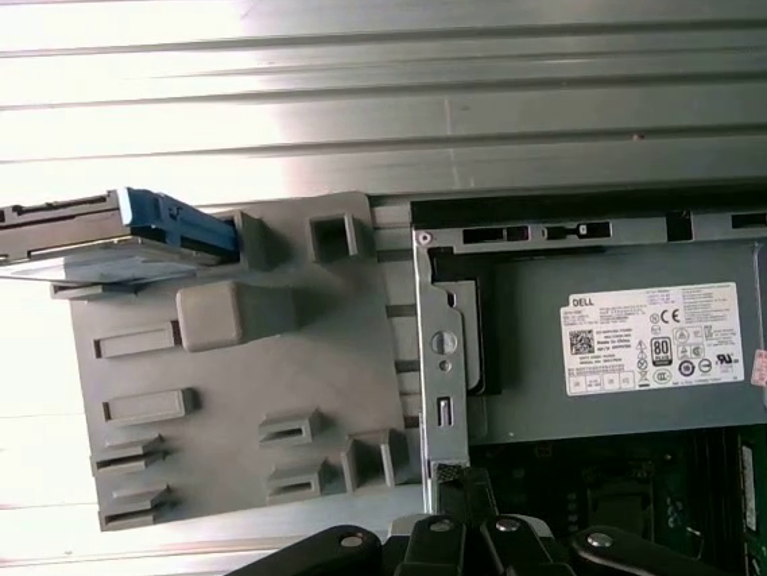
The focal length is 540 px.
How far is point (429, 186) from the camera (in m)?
0.384
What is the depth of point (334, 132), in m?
0.384
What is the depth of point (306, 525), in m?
0.374
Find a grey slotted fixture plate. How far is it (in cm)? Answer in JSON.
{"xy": [247, 424], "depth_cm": 36.9}
